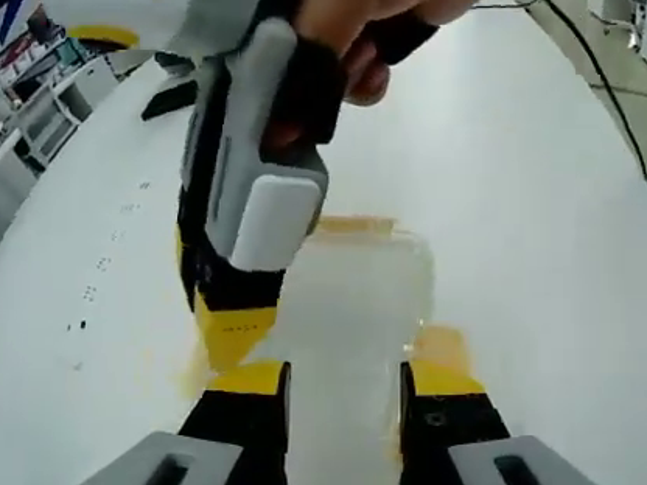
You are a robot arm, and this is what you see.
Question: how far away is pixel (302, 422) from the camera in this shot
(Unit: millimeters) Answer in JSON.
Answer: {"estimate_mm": 195}

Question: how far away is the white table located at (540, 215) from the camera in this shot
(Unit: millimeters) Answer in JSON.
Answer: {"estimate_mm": 225}

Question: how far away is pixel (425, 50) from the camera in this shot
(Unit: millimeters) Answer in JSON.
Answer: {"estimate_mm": 421}

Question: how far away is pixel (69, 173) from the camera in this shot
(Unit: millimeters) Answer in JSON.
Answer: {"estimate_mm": 553}

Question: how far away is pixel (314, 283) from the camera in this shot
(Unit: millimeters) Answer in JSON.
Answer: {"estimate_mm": 252}

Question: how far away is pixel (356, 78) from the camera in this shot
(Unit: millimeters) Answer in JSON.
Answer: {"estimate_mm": 111}

